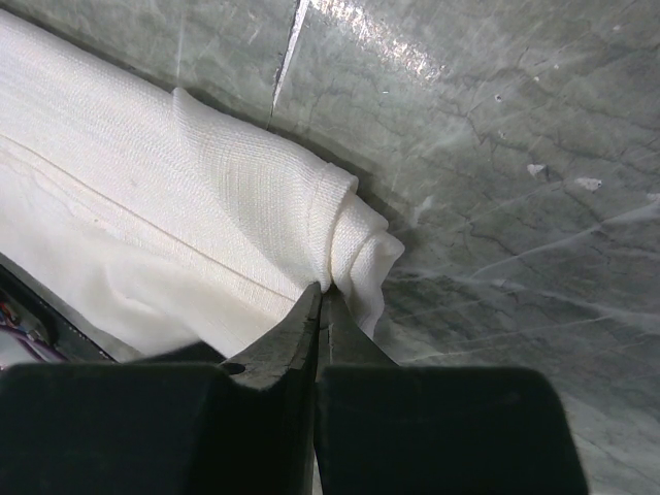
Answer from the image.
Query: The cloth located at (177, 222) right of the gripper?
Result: no
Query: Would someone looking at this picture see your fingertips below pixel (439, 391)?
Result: no
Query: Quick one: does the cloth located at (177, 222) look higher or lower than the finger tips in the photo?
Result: higher
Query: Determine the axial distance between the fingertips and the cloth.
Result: 2.9 centimetres
